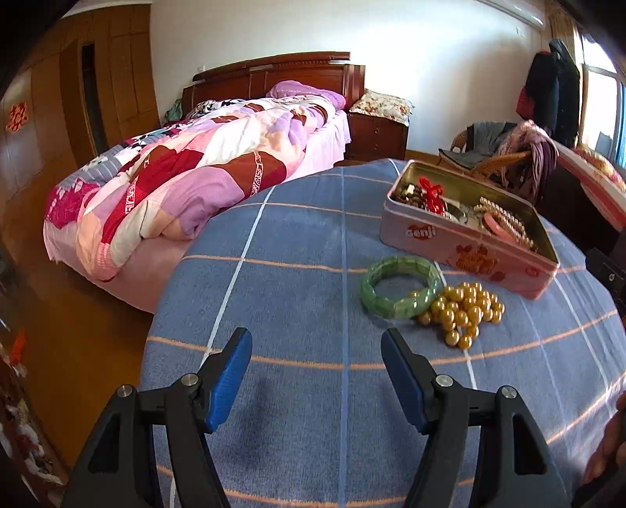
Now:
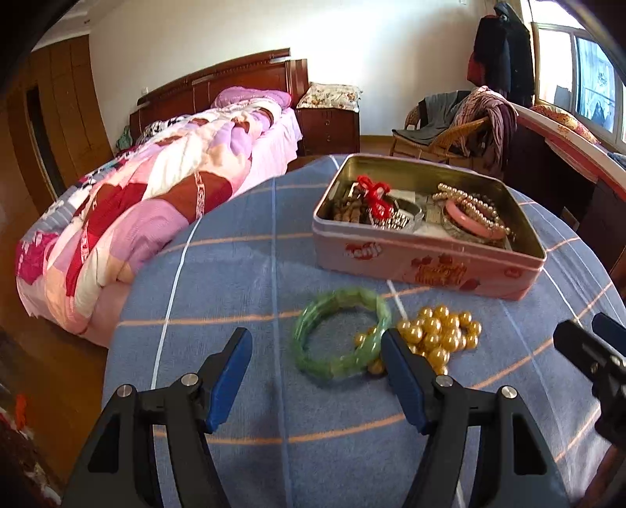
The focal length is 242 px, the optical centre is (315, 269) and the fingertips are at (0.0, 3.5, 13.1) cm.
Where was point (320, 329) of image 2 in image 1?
[381, 285]
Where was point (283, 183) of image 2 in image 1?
[349, 173]
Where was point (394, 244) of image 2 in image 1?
[447, 230]
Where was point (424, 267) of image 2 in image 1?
[465, 254]
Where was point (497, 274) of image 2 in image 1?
[519, 271]
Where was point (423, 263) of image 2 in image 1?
[465, 250]
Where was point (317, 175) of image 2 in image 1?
[378, 172]
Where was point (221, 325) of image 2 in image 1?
[296, 269]
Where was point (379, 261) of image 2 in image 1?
[432, 243]
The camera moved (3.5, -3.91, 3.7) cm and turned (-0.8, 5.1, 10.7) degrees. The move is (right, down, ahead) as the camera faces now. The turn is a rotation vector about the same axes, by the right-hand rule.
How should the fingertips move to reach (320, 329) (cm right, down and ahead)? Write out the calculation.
Same point in image 1: (381, 285)
Lens distortion: small
Corrected for the turn = (381, 285) rotated by (0.8, -5.1, -10.7) degrees = (360, 271)
Disparity in y = 271 - 329 = -58 px
Pixels from centre = 271 - 269 = 2 px
Depth = (focal length * move down - pixels from centre * move ahead) / disparity = (242 * (-3.91) - 2 * 3.7) / (-58) = (-946.22 - 7.4) / (-58) = -953.62 / (-58) = 16.4 cm
Right of the camera = (x - centre x) * depth / focal length = (320 - 315) * 16.4 / 242 = 0.3 cm
Down from the camera = (y - centre y) * depth / focal length = (329 - 269) * 16.4 / 242 = 4.1 cm
From the fingertips = (right, down, depth) - fingertips = (0.3, 4.1, 16.4) - (0.0, 3.5, 13.1) = (0.3, 0.6, 3.3) cm
Is that point where the fingertips would close? no
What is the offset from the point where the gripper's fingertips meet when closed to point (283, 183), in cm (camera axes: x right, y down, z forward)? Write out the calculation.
Same point in image 1: (349, 173)
Lens distortion: too large to triangulate
Estimated depth ≈ 29.7 cm
Right of the camera ≈ -4.2 cm
Down from the camera ≈ -11.3 cm
From the fingertips = (right, down, depth) - fingertips = (-4.2, -11.3, 29.7) - (0.0, 3.5, 13.1) = (-4.2, -14.8, 16.6) cm
Is that point where the fingertips would close? no
